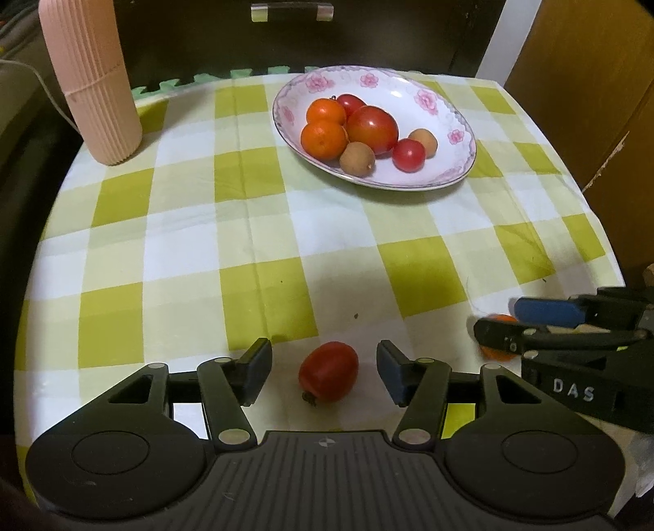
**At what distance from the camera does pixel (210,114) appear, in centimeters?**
26.5 centimeters.

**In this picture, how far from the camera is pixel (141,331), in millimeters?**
169 millimeters.

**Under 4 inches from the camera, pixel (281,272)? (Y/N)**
N.

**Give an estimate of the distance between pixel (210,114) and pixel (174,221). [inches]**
5.4 inches.

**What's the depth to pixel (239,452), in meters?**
0.056 meters.

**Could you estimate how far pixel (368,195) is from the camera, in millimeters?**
239 millimeters.

